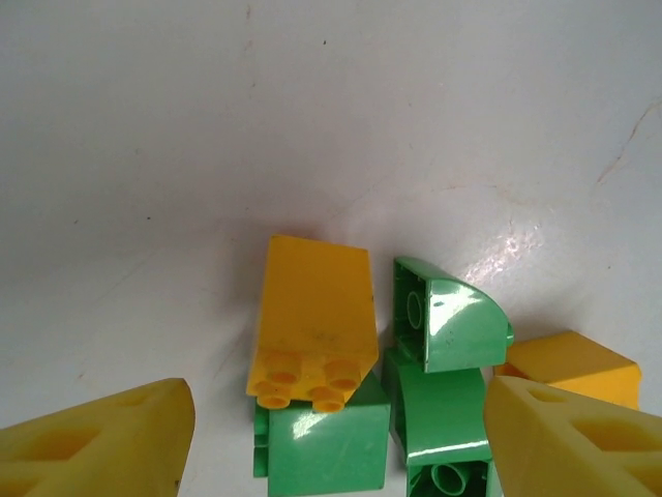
Input: Measure how far the green brick located at <326, 450> and pixel <567, 363> are from each other. Give it in inches.
Output: About 3.7 inches, straight-line.
Input: Are the camera and the green brick located at <326, 450> separated by more than 2 inches?
Output: yes
Input: Given pixel <567, 363> and the yellow sloped brick located at <313, 321>, return the one farther from the camera.
Output: Pixel <567, 363> is the more distant one.
Input: Compute the depth of pixel <240, 380> in camera coordinates. Give it in inches.
Output: That's 6.0 inches.
